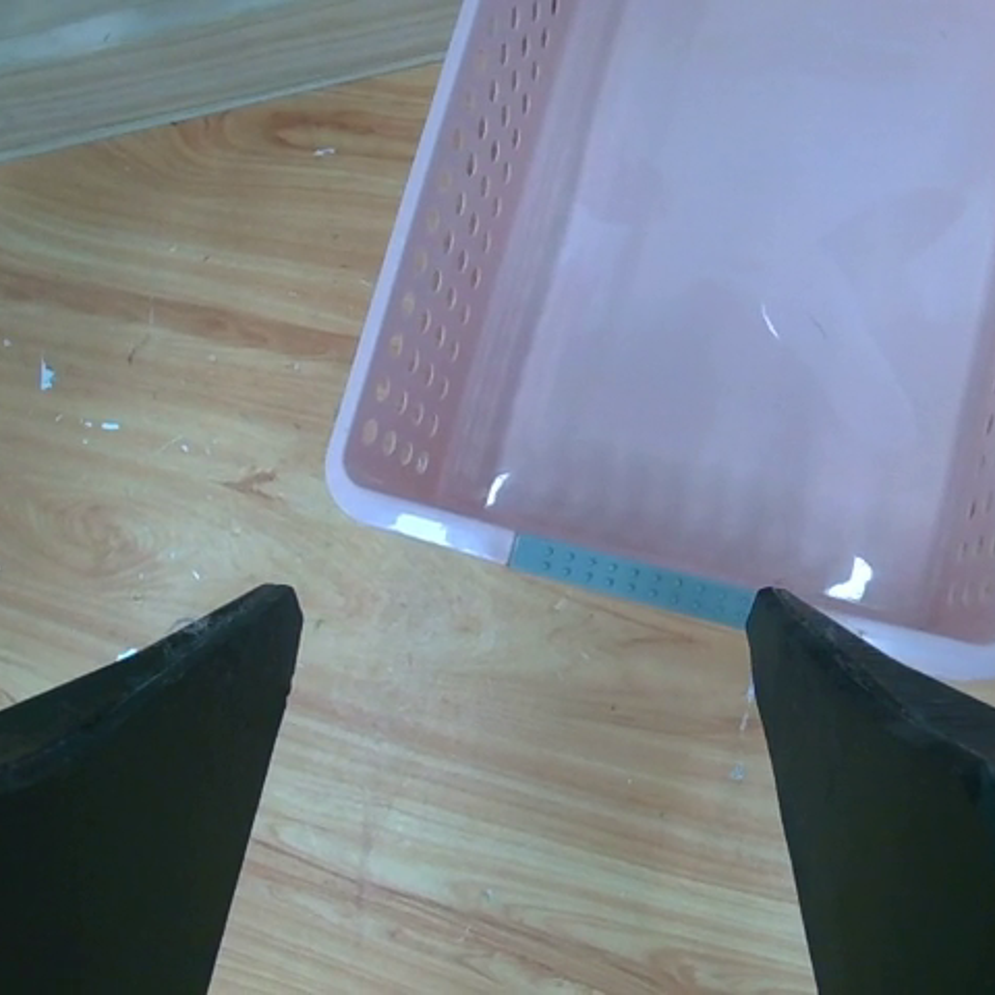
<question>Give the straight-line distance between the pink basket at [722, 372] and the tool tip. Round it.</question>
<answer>The fingertips are 21 centimeters from the pink basket at [722, 372].</answer>
